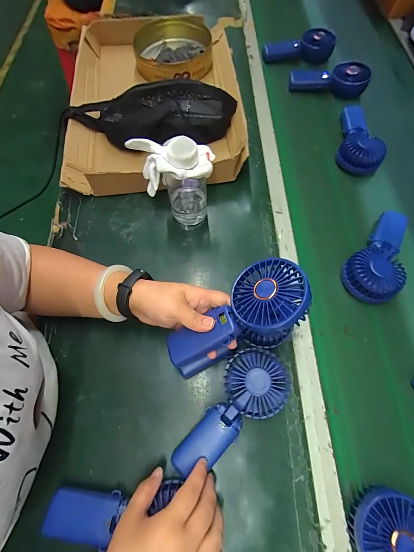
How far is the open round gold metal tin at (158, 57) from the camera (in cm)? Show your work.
Endpoints: (133, 48), (212, 48)
Physical size ≈ 19.1 cm
Apparent size = 212 − 133 = 79 px
Focal length ≈ 270 px
Distance = focal length × physical size ÷ apparent size = 270 × 19.1 ÷ 79 = 65.3 cm
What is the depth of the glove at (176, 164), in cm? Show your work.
Endpoints: (125, 146), (209, 147)
Physical size ≈ 12.6 cm
Apparent size = √((209 − 125)² + (147 − 146)²) = 84 px
Distance = focal length × physical size ÷ apparent size = 270 × 12.6 ÷ 84 = 40.5 cm
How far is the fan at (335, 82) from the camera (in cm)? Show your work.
Endpoints: (288, 80), (370, 80)
Physical size ≈ 19.8 cm
Apparent size = 370 − 288 = 82 px
Distance = focal length × physical size ÷ apparent size = 270 × 19.8 ÷ 82 = 65.2 cm
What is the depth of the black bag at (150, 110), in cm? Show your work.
Endpoints: (64, 115), (237, 106)
Physical size ≈ 34.8 cm
Apparent size = √((237 − 64)² + (115 − 106)²) = 173 px
Distance = focal length × physical size ÷ apparent size = 270 × 34.8 ÷ 173 = 54.3 cm
